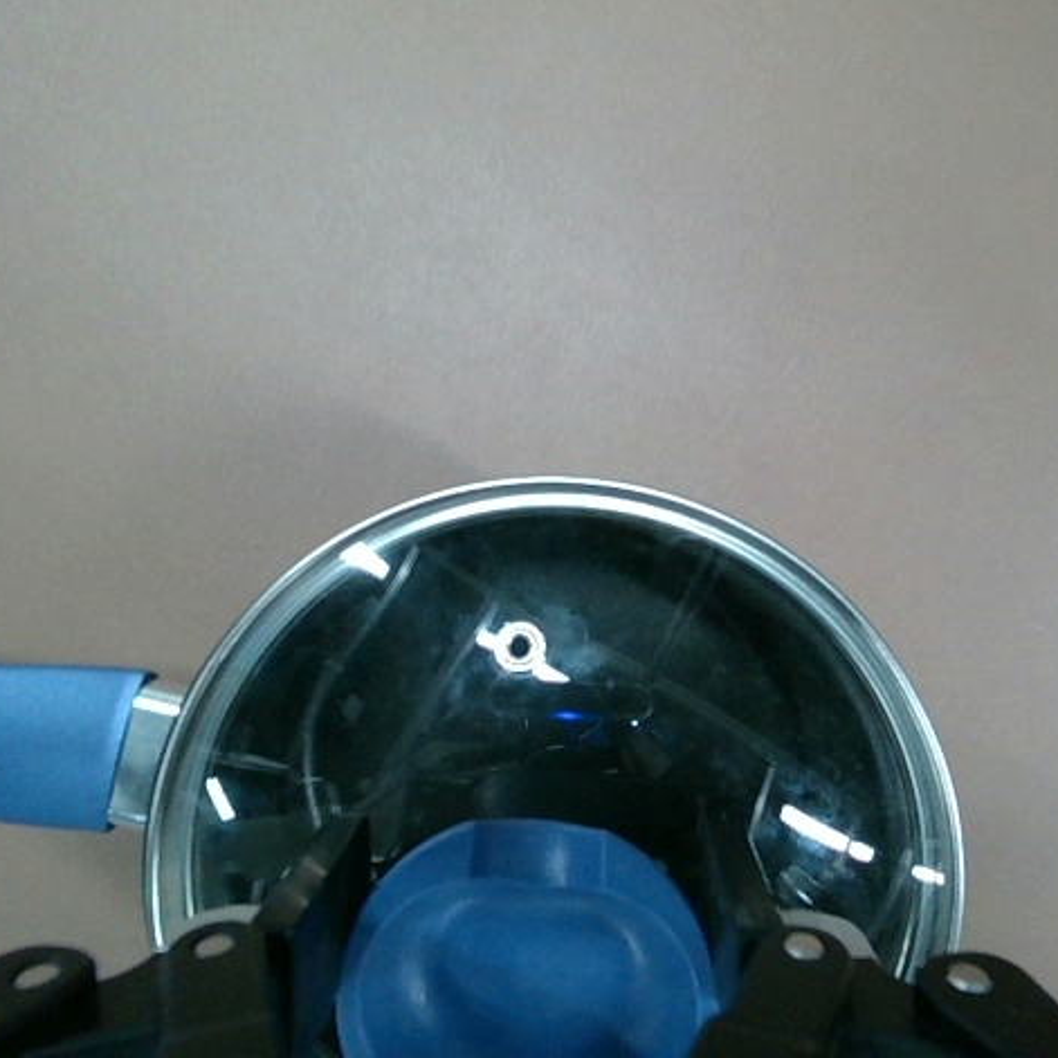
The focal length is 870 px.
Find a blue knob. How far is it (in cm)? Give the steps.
Position in the image: (531, 967)
Endpoints: (353, 938), (704, 938)
Size in the image = 704 - 353 = 351 px
Physical size ≈ 5.2 cm
Distance from the camera = focal length * physical size / size in the image = 870 * 5.2 / 351 = 12.9 cm
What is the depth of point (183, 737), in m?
0.177
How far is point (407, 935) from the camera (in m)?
0.126
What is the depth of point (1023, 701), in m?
0.275
